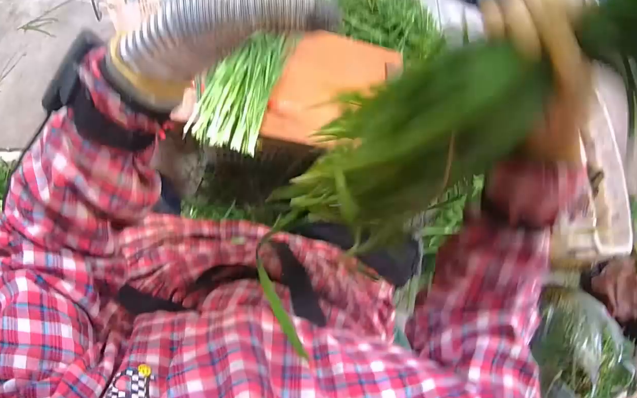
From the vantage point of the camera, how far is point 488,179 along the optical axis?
22.7 cm

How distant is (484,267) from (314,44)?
0.68 meters

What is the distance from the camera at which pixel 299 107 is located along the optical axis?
2.194 ft

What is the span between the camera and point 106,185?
18.2cm

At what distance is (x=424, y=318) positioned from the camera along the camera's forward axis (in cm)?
29.6

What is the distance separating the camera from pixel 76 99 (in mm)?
159

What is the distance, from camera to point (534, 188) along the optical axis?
189mm

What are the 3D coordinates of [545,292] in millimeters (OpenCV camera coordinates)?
(835, 372, 895)

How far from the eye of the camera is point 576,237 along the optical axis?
0.72 meters

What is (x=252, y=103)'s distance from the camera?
63.8 centimetres

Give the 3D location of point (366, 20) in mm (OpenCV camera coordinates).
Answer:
(205, -693, 1081)

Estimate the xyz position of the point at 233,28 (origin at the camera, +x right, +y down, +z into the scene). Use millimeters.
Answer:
(-42, -85, 135)

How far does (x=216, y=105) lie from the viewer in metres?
0.60

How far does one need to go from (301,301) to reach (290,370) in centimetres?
13.2
